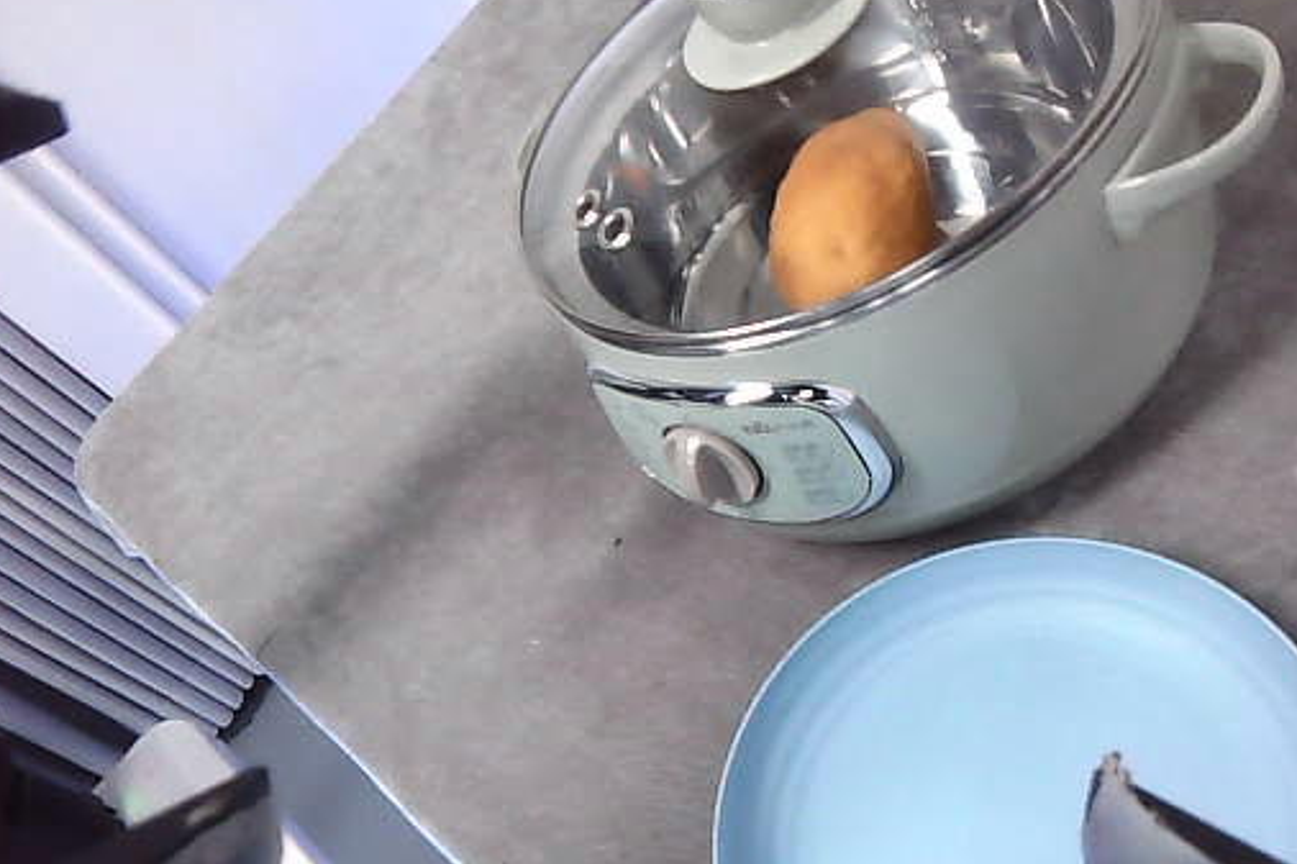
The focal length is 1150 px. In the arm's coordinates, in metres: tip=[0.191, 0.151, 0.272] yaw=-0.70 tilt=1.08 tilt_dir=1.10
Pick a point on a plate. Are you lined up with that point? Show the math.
Plate: at (1039, 839)
Going straight down, the gripper lands: below the image
Error right in the image ~ 0.019 m
Error up in the image ~ 0.102 m
Image right, in the arm's axes = (cos(yaw), sin(yaw)) = (cos(-0.70), sin(-0.70)) = (0.765, -0.644)
Image up, in the arm's axes = (-sin(yaw), cos(yaw)) = (0.644, 0.765)
Move = error right * image right + error up * image up = 0.019 * (0.765, -0.644) + 0.102 * (0.644, 0.765) = (0.080, 0.066) m
Goal = tip + move = (0.191, 0.151) + (0.080, 0.066) = (0.271, 0.217) m
Distance to move = sqrt(0.080**2 + 0.066**2) = 0.104 m
Lined up (within 0.02 m)? 0.104 >= 0.02, so no
